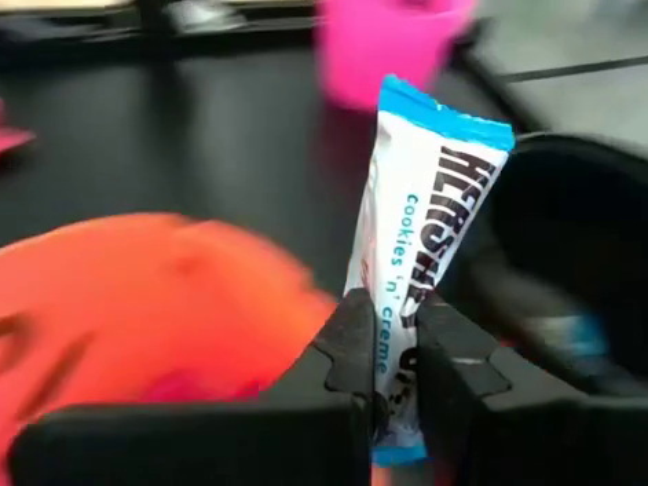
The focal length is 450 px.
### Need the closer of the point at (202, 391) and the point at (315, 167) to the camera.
the point at (202, 391)

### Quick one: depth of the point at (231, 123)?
0.451 m

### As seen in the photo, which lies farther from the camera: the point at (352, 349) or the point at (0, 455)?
the point at (0, 455)

